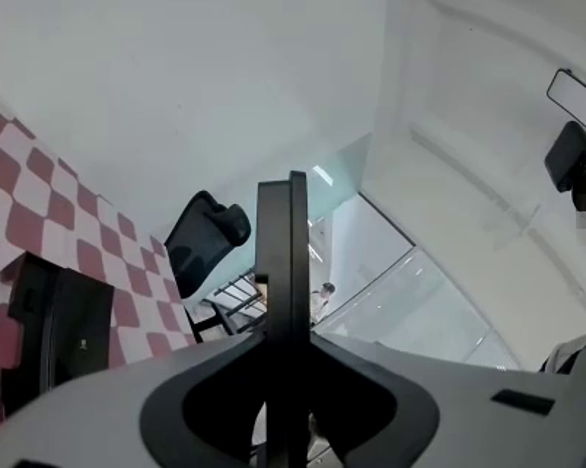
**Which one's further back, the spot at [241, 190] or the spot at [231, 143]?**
the spot at [241, 190]

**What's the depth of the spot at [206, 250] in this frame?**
4.0 feet

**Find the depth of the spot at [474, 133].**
6.0 feet

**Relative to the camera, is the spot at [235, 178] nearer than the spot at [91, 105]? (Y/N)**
N

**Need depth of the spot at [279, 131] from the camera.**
4.4 feet

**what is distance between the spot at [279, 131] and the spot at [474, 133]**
6.9 feet

